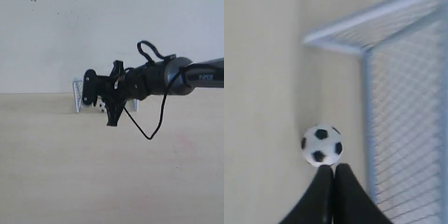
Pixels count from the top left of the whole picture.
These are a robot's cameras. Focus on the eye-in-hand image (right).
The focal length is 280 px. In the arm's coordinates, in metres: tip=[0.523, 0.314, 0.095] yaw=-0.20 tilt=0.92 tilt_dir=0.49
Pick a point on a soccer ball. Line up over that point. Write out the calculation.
Soccer ball: pixel (321, 145)
Where the gripper would land: (229, 174)
Gap right in the picture: about 0.051 m
Gap up in the picture: about 0.020 m
Picture right, in the arm's axes = (cos(yaw), sin(yaw)) = (cos(-0.20), sin(-0.20)) = (0.980, -0.199)
Picture up, in the arm's axes = (-sin(yaw), cos(yaw)) = (0.199, 0.980)
Move = gap right * picture right + gap up * picture up = 0.051 * (0.980, -0.199) + 0.020 * (0.199, 0.980) = (0.054, 0.009) m
Target = tip + move = (0.523, 0.314) + (0.054, 0.009) = (0.577, 0.323) m
Distance to move = sqrt(0.054^2 + 0.009^2) = 0.055 m
Lined up already (within 0.02 m)? 0.055 >= 0.02, so no
